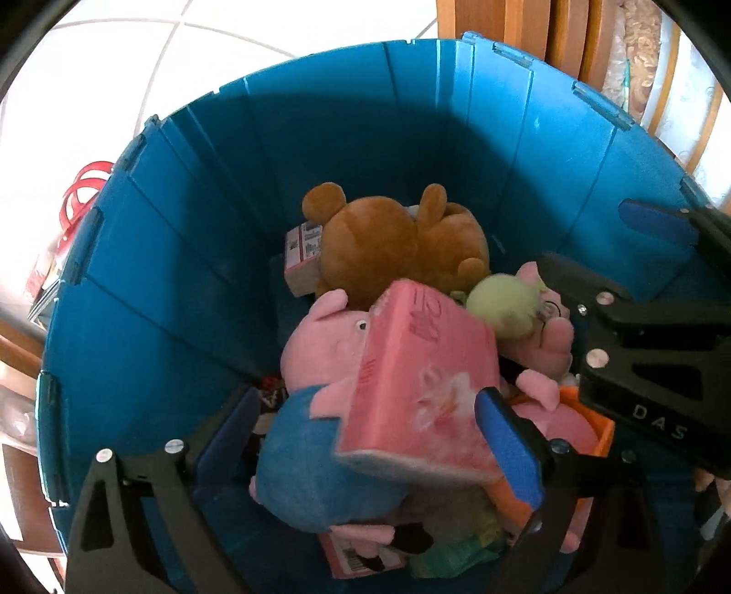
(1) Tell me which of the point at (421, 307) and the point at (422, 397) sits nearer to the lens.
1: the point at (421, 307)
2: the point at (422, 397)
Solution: 2
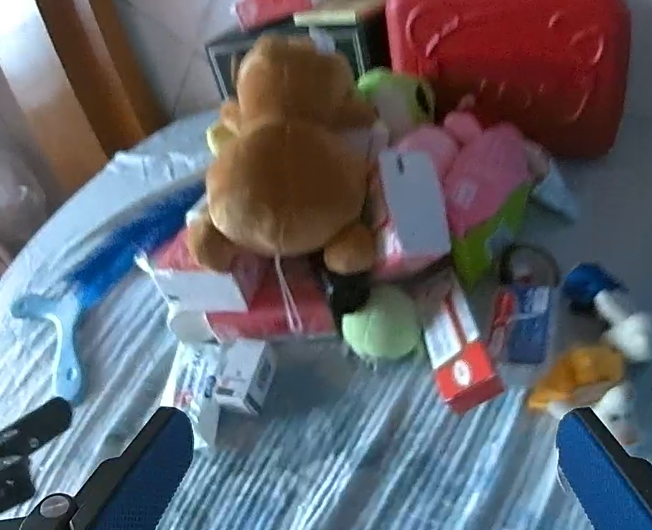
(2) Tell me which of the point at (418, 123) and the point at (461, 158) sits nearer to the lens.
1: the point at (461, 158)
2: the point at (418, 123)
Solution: 1
